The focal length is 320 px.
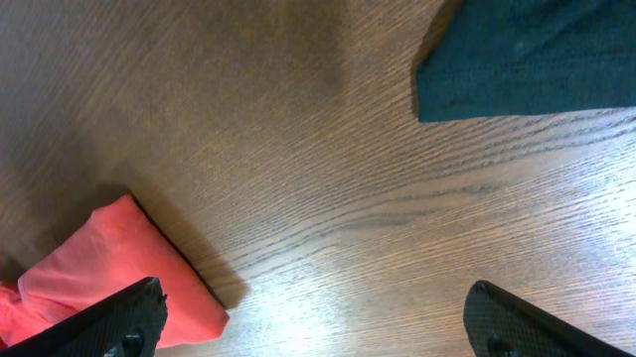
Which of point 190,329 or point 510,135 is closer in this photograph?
point 510,135

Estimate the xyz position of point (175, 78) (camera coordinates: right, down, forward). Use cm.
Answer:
(-8.9, -6.3, 20.4)

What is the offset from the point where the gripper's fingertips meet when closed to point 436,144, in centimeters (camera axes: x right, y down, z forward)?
(6.3, -5.2, 7.2)

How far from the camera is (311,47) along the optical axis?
167 millimetres

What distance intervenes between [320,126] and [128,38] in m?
0.14

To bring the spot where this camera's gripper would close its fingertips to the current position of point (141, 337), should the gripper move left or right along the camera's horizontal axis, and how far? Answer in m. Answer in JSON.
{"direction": "left", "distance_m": 0.045}

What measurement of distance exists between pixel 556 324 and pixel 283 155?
0.16 metres

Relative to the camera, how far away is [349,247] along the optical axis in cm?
21.5

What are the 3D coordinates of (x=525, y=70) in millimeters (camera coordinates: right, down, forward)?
(90, -46, 138)

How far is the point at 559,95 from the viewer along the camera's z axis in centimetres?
13.8

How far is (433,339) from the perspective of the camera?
0.737 feet

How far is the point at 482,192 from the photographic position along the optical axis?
169mm

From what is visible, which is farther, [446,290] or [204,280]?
[204,280]

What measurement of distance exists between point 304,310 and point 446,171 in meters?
0.16

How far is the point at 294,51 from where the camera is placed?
0.562 ft

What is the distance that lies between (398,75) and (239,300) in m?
0.23

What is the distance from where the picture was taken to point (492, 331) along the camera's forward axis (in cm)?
8.2

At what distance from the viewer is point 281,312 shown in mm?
270

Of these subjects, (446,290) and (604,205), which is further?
(446,290)

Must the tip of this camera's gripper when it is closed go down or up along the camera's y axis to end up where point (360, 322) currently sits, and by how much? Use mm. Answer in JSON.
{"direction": "down", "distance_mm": 75}

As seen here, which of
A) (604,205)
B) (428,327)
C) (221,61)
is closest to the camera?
(604,205)

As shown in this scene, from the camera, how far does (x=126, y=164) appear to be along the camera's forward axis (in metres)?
0.26

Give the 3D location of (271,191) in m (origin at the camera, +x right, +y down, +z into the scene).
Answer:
(-0.029, 0.010, 0.217)

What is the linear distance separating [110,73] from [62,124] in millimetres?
83

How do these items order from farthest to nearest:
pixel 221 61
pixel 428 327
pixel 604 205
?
pixel 428 327
pixel 221 61
pixel 604 205

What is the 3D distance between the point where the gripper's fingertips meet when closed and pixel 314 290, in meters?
0.16

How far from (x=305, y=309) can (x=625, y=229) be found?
20.5 centimetres
